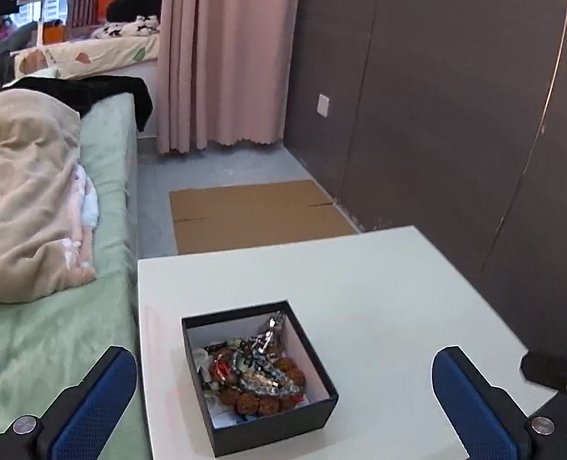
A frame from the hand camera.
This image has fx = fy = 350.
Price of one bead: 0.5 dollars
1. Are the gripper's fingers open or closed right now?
They are open.
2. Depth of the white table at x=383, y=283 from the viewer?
It's roughly 45.1 cm from the lens.
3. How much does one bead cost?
One bead costs 0.5 dollars.
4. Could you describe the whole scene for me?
This looks like a bedroom with a green-covered bed on the left, a pink curtain at the back and a dark wall on the right. In the foreground, a white table holds an open black box filled with beads and shiny items. A flat piece of brown cardboard lies on the floor beyond the table.
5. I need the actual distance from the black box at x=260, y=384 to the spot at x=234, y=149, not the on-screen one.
175.2 cm or so.
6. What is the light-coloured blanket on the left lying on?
The blanket is lying on a bed with a pale green cover.
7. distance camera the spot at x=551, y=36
It's 50.3 cm away.
